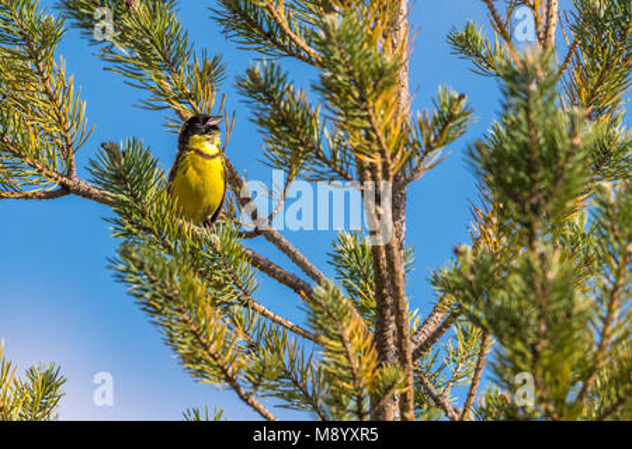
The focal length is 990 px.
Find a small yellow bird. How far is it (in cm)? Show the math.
Pixel: (198, 170)
Endpoints: (197, 222), (200, 114)
Apparent size = √((200 - 197)² + (222 - 114)²) = 108 px
Physical size ≈ 10.3 cm
Depth = focal length × physical size / apparent size = 990 × 10.3 / 108 = 94.4 cm
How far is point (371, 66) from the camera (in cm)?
51.5
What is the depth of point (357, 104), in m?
0.521
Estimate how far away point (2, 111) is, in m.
0.643
